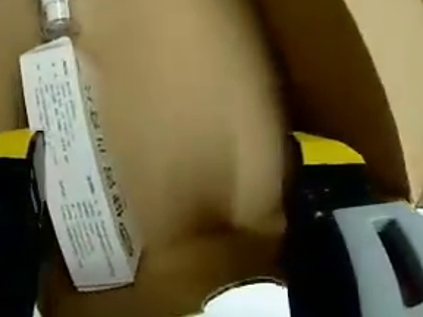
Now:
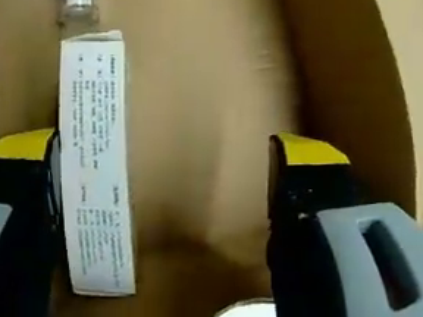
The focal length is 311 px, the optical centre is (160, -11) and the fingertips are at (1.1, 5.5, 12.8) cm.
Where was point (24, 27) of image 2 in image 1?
[9, 45]
